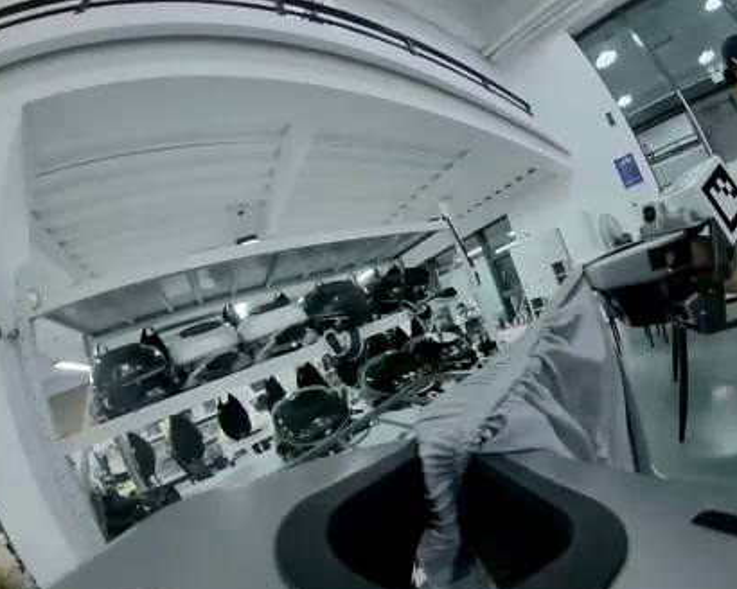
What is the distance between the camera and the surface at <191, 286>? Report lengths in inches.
44.6in from the camera.

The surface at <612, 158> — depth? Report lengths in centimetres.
Maybe 279.4cm.

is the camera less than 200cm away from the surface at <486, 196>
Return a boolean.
false

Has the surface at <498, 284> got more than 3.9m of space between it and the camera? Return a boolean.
true

